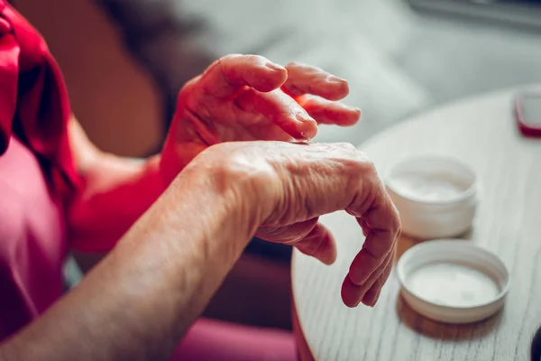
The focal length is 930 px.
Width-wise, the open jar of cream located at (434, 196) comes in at 68 mm.
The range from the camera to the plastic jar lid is 605 mm.
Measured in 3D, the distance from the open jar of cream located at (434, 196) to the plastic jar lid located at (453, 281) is 91 mm.
